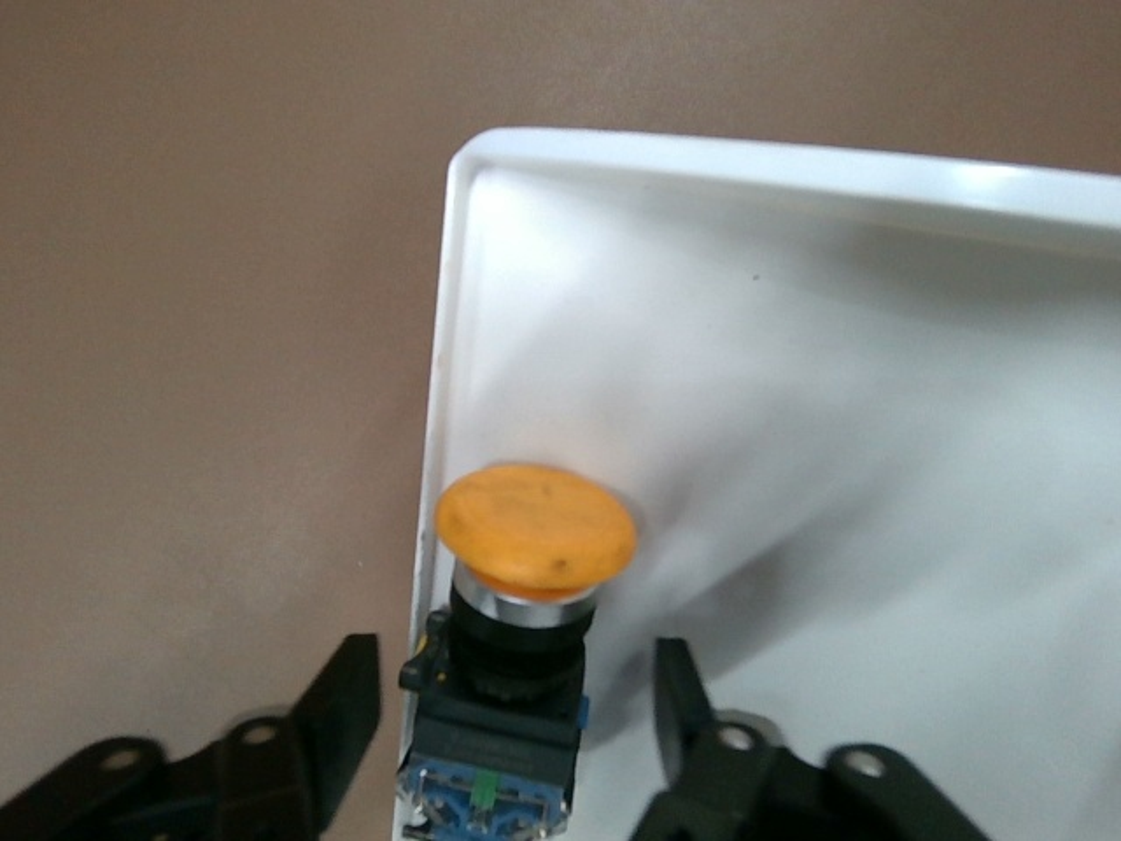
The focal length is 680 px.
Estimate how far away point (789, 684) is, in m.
0.156
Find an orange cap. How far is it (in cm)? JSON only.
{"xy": [538, 533], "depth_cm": 12.9}
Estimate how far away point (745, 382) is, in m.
0.139
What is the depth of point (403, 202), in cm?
34.3
